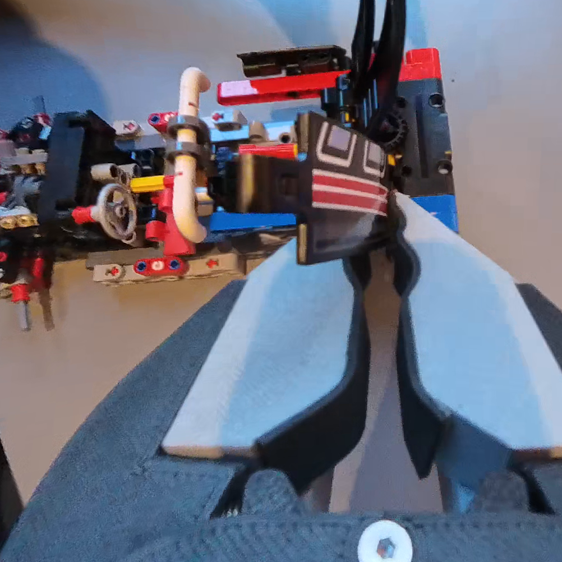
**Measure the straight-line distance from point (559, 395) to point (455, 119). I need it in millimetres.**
That's roughly 197 mm.

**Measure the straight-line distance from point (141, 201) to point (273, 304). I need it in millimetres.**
That's roughly 168 mm.

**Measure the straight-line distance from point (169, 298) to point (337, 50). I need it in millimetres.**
That's roughly 147 mm.

